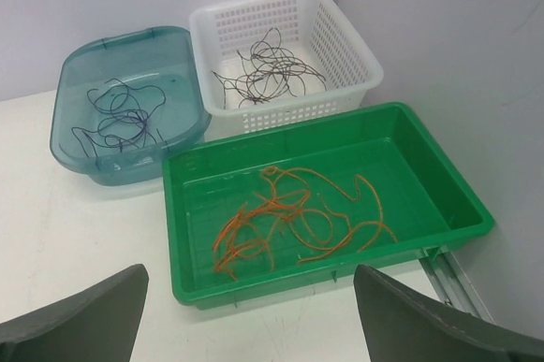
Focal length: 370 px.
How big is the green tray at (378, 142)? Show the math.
True size ≈ 37.0 cm
Edge pixels: (169, 234), (455, 169)
Size in the image = √((455 - 169)² + (234 - 169)²) = 293 px
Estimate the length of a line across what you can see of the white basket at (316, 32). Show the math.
True size ≈ 26.9 cm
Edge pixels: (198, 76), (362, 40)
Size in the image = √((362 - 198)² + (76 - 40)²) = 168 px
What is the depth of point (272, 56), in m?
0.740
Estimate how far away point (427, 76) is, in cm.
48.5
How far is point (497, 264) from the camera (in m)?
0.422
